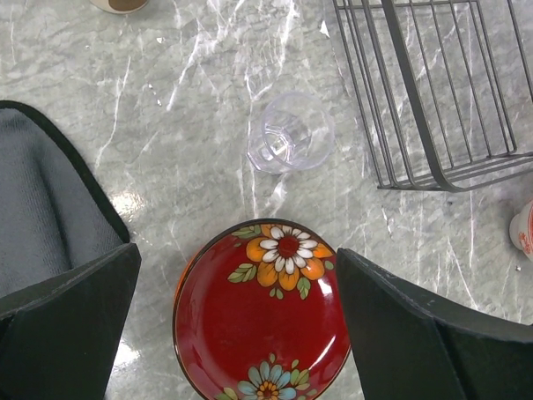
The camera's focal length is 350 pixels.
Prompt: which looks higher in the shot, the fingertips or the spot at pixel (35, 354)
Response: The fingertips.

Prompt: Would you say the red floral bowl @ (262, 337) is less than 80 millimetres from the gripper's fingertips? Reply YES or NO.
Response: NO.

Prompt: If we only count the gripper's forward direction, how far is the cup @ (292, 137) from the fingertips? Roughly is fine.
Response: 21 centimetres.

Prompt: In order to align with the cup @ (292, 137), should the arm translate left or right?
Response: Right.

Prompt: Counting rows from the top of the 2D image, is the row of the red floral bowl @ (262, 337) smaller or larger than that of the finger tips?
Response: Larger.

